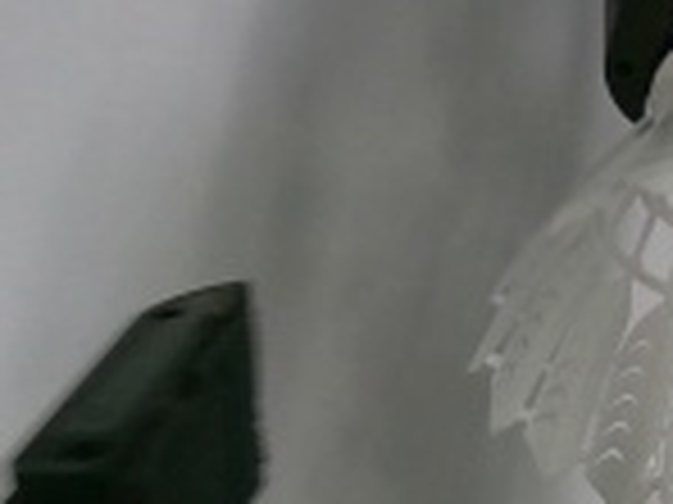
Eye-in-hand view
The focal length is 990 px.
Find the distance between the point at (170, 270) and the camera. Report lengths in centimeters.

24.5 centimeters.

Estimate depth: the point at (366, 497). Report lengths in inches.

8.6 inches.

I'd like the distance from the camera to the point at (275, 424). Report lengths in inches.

8.9 inches.

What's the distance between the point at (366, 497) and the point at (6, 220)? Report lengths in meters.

0.113 meters.

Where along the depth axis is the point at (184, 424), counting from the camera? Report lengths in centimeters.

8.1 centimeters.

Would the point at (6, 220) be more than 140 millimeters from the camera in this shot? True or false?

True.

